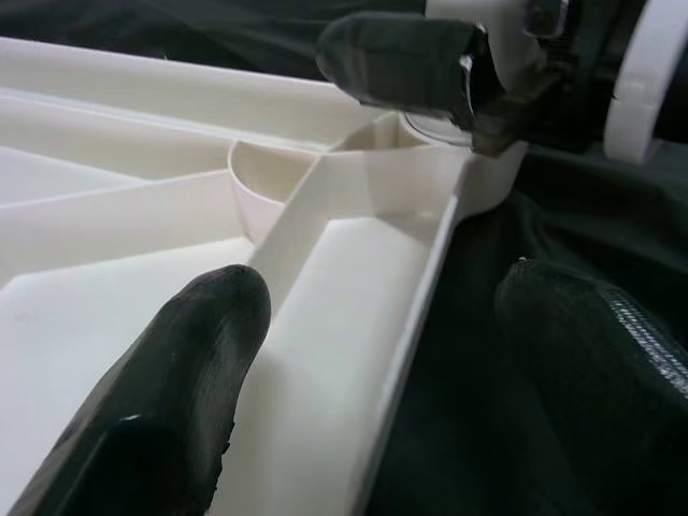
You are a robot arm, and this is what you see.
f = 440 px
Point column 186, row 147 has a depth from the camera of 7.6 in.
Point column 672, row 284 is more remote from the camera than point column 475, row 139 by 1.4 in.
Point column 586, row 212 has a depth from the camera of 7.0 in.
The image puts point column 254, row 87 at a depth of 7.7 in.
